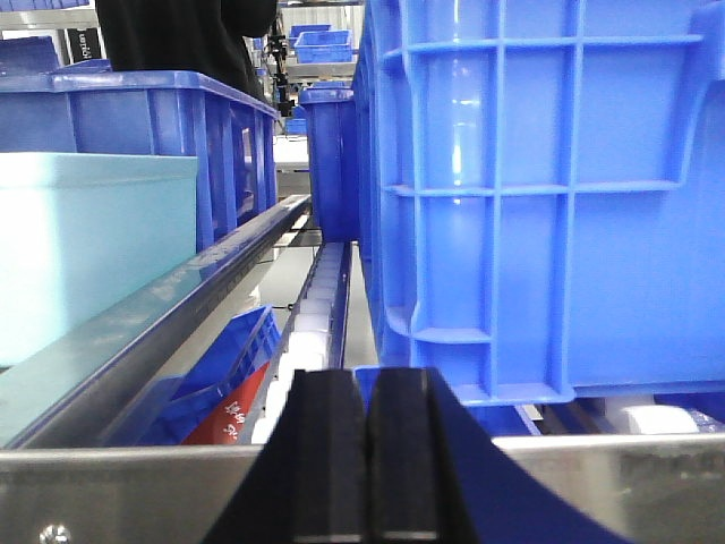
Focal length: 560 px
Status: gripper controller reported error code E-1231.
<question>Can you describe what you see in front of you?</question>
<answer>I see plastic bins on a metal rack with white rollers, with dark gripper fingers at the bottom of the view.</answer>
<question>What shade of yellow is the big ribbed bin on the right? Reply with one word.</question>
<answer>Blue</answer>
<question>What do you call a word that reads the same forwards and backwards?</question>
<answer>A palindrome</answer>
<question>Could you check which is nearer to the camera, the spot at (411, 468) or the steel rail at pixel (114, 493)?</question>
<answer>spot at (411, 468)</answer>
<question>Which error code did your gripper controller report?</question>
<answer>E-1231</answer>
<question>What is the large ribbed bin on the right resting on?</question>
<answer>The large ribbed bin is resting on a rack with rollers.</answer>
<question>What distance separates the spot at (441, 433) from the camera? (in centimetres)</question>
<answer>8.6</answer>
